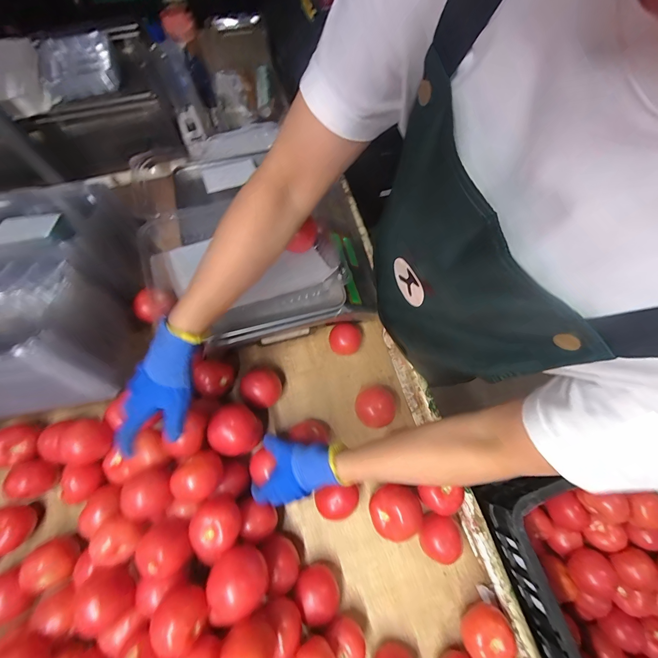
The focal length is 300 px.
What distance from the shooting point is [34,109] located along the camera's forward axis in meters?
0.578

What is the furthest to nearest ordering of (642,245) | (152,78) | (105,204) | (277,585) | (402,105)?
(152,78) > (105,204) > (277,585) > (402,105) > (642,245)

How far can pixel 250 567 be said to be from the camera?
0.383 m

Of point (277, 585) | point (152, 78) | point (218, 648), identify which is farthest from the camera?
point (152, 78)

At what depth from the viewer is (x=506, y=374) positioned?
0.897 feet

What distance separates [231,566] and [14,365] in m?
0.356

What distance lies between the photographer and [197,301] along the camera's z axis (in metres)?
0.313

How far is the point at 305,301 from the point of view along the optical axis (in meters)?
0.481

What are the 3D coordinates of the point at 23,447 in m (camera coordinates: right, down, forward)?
(-0.476, 0.184, 0.461)

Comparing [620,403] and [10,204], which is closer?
[620,403]

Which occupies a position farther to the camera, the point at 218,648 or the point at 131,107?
the point at 131,107

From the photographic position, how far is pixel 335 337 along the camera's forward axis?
0.543 metres

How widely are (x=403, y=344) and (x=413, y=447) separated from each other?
0.178m

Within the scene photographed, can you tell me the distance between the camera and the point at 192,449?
16.52 inches

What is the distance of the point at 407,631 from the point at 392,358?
0.414 meters

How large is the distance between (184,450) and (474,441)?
0.378m

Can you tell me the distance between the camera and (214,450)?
1.393 feet

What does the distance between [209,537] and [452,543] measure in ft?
1.145

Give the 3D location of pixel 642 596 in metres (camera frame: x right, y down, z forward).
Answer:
(0.540, 0.460, 0.510)

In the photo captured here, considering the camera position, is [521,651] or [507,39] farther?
[521,651]

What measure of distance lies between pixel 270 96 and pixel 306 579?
40.24 inches

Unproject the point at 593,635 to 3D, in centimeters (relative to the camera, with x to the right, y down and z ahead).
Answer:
(48.2, 55.8, 54.0)

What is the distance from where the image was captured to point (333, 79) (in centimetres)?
22.8
